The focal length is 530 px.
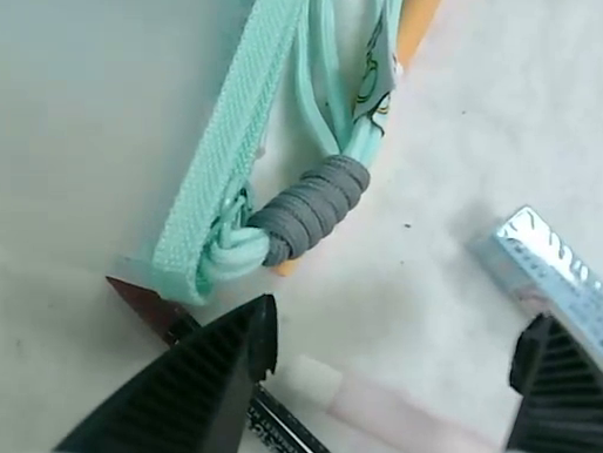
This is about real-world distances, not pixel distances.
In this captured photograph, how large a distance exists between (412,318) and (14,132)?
0.14 metres

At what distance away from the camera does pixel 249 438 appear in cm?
14.4

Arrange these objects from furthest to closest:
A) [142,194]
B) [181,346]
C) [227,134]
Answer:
[142,194]
[227,134]
[181,346]

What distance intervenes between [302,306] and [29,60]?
12.0cm

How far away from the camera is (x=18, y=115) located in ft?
0.55

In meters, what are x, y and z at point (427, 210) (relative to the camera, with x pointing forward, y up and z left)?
(0.165, 0.005, -0.039)

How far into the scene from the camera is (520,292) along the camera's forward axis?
15.3 cm

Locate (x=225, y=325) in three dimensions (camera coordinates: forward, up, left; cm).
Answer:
(11.7, -2.2, 1.7)

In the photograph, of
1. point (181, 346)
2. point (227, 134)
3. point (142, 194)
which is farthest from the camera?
point (142, 194)

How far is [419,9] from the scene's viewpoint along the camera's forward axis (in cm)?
17.5

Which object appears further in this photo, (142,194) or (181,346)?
(142,194)

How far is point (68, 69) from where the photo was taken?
0.571 ft

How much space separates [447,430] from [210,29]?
145 mm

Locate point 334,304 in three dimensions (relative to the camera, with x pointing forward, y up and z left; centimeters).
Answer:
(15.6, -2.3, -1.0)

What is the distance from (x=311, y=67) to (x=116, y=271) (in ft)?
0.30

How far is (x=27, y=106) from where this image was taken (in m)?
0.17

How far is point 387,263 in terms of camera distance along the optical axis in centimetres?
16.0

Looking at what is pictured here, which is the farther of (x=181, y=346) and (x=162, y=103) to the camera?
(x=162, y=103)

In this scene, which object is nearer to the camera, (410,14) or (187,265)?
(187,265)

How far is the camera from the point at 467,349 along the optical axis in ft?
0.50

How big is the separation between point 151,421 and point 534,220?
0.376 ft

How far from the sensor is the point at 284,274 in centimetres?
15.4

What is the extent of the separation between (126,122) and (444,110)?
10.3 centimetres
